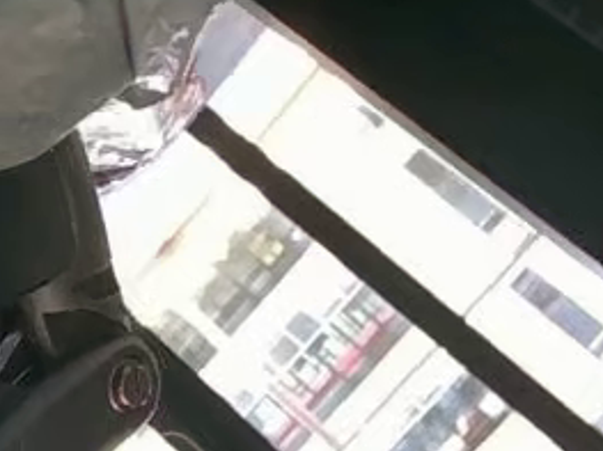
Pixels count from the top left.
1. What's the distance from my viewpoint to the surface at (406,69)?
Roughly 13.0 in
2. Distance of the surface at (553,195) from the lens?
Roughly 12.7 in
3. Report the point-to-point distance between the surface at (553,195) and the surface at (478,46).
Roughly 2.0 in
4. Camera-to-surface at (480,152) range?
Roughly 12.8 in
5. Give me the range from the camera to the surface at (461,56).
Roughly 12.9 in
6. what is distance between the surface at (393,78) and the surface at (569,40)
Roughly 2.1 in
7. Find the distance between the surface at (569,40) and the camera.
Roughly 12.8 in
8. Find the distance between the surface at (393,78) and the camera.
Roughly 13.0 in
